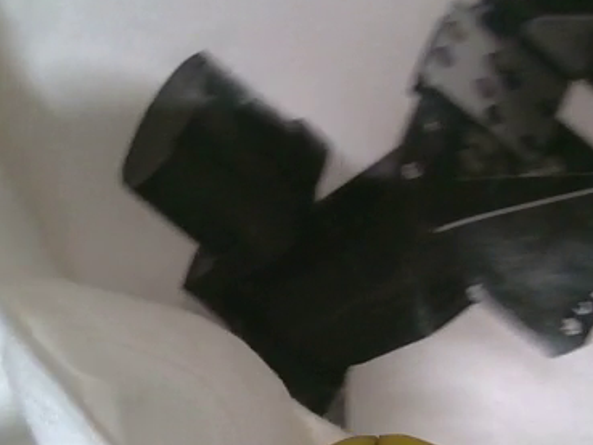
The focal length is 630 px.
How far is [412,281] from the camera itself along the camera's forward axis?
132 mm

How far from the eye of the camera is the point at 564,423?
0.13 m

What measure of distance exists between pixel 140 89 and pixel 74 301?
0.05m

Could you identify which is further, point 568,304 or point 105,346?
point 105,346

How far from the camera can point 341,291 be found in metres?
0.14

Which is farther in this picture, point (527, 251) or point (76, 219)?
point (76, 219)

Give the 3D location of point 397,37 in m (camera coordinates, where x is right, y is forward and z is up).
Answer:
(0.020, 0.121, 0.036)

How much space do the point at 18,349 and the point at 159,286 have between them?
0.105 feet

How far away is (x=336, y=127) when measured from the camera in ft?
0.42

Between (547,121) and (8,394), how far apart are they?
144 millimetres

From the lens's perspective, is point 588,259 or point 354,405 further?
point 354,405

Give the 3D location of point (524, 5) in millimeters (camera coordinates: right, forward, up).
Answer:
(42, 112, 40)

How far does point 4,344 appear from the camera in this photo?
0.15 meters

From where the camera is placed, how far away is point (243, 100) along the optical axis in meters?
0.13

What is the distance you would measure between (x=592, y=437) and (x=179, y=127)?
0.11m

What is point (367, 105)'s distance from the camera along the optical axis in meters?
0.13

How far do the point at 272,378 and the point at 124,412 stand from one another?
33mm

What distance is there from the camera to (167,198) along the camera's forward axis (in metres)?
0.15

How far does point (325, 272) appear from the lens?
0.453 feet

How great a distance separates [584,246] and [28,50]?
0.419ft

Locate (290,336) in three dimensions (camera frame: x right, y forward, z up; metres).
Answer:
(-0.001, 0.145, -0.026)
